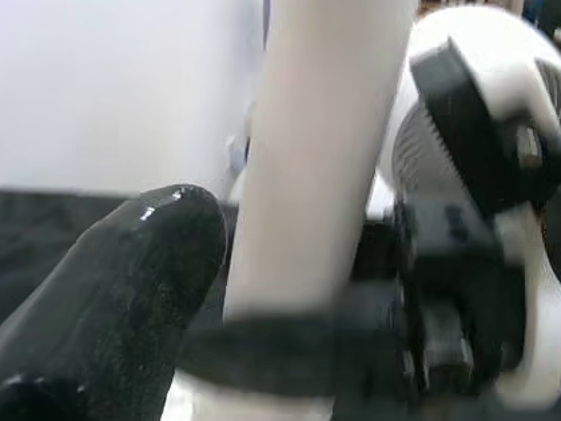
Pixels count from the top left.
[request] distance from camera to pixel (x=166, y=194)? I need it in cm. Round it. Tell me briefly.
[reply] The camera sees pixel (x=166, y=194) at a depth of 9 centimetres.
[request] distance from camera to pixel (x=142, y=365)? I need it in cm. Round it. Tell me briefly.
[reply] The camera sees pixel (x=142, y=365) at a depth of 7 centimetres.
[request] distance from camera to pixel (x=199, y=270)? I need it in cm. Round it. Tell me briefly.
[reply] The camera sees pixel (x=199, y=270) at a depth of 9 centimetres.
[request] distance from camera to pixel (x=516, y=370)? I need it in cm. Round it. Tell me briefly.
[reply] The camera sees pixel (x=516, y=370) at a depth of 14 centimetres.
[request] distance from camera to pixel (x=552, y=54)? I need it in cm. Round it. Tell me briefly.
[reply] The camera sees pixel (x=552, y=54) at a depth of 15 centimetres.
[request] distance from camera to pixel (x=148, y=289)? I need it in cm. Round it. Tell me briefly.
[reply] The camera sees pixel (x=148, y=289) at a depth of 7 centimetres.
